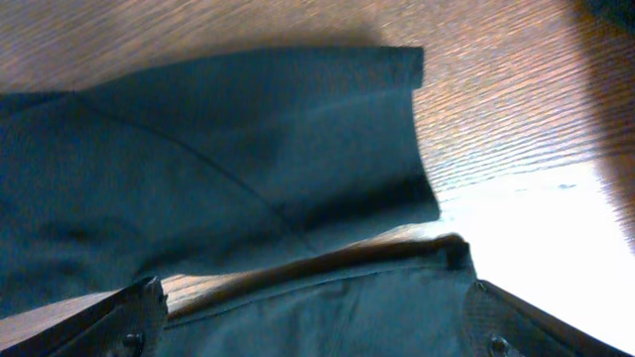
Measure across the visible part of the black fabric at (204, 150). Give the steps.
Actual span ≈ 13.6 cm
Opposite edges: (188, 61), (227, 272)
Apparent span = √((227 − 188)² + (272 − 61)²) = 215 px
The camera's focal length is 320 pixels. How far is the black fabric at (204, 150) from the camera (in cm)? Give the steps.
Distance from the camera = focal length × actual span ÷ apparent span = 320 × 13.6 ÷ 215 = 20.2 cm
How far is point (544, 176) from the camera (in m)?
0.186
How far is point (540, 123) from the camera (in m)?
0.182
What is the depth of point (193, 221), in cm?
20.9
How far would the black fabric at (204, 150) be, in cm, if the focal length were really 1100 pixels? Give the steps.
Distance from the camera = focal length × actual span ÷ apparent span = 1100 × 13.6 ÷ 215 = 69.6 cm
